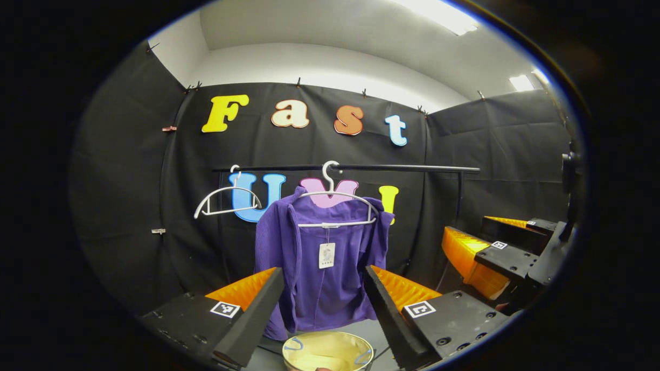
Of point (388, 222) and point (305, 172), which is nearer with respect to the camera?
point (388, 222)

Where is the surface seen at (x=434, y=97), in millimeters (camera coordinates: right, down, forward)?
(1222, -1166, 1482)

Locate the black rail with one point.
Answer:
(410,167)

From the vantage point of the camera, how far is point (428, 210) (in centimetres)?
109.0

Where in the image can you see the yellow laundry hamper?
(327, 353)

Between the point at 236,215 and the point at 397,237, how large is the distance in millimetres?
1052

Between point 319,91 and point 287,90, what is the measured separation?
21.6 centimetres

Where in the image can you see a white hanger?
(331,191)

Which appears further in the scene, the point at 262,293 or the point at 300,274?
the point at 300,274

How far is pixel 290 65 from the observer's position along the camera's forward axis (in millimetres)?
1226

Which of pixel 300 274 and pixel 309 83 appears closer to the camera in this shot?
pixel 300 274

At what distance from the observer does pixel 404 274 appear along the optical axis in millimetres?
1130

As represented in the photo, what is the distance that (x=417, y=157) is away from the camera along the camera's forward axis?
113.3 centimetres

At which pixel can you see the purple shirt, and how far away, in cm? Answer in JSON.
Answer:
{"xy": [324, 265], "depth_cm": 48.9}

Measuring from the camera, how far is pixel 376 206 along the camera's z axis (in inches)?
19.84

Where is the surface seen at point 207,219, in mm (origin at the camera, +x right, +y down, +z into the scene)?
(-722, 226, 816)

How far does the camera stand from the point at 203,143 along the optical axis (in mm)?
804

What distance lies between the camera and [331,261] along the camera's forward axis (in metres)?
0.50

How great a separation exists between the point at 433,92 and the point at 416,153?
1.22m

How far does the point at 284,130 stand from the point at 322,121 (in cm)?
25.1

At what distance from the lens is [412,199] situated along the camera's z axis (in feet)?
3.66
